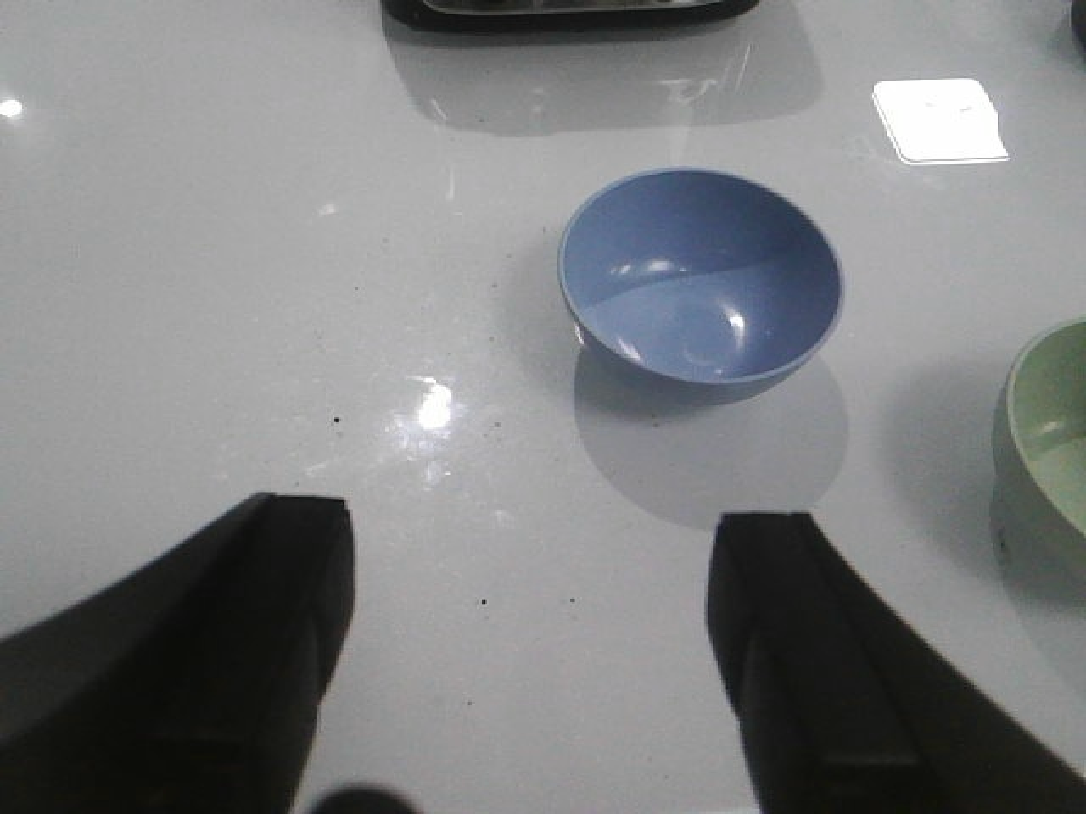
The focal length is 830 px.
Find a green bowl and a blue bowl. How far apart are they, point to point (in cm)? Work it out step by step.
Green bowl: at (1039, 436), depth ≈ 39.2 cm
Blue bowl: at (696, 275), depth ≈ 45.1 cm
Offset across the image ≈ 17.0 cm
Depth offset = 45.1 - 39.2 = 5.9 cm
Distance = sqrt(offset across the image^2 + depth offset^2) = sqrt(17.0^2 + 5.9^2) = 18.0 cm
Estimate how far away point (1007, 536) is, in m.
0.38
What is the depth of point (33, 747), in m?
0.06
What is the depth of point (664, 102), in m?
0.54
